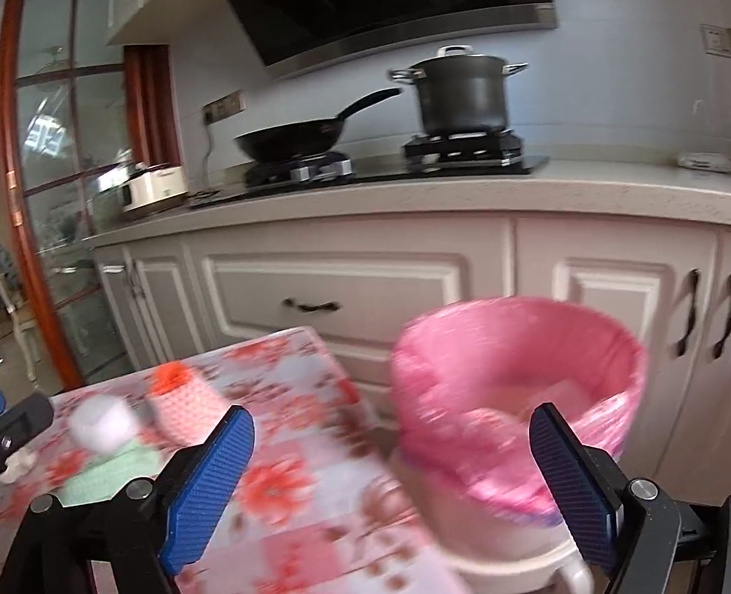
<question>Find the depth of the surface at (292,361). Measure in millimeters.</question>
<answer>521 mm</answer>
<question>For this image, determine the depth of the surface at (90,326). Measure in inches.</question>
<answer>57.2 in</answer>
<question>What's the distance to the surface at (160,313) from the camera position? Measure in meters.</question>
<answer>1.106 m</answer>
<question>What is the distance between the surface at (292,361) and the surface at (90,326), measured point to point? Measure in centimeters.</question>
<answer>150.3 cm</answer>
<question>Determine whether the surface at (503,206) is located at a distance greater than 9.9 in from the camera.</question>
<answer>yes</answer>
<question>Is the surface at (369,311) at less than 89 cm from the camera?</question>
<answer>yes</answer>
